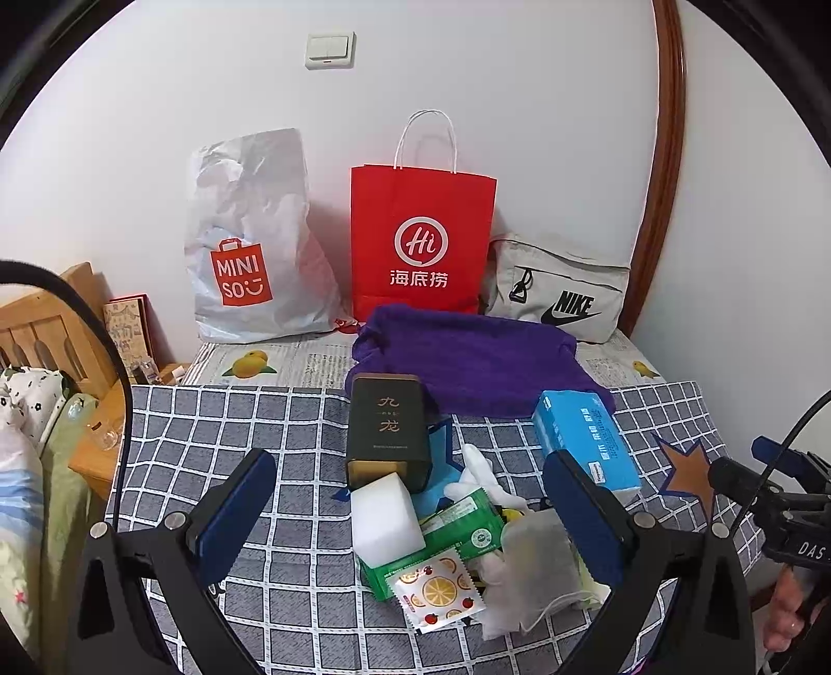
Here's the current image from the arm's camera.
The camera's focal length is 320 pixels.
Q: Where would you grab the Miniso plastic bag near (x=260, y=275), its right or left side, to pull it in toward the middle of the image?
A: right
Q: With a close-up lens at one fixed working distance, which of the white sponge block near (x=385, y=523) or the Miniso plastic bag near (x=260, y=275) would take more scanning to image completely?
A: the Miniso plastic bag
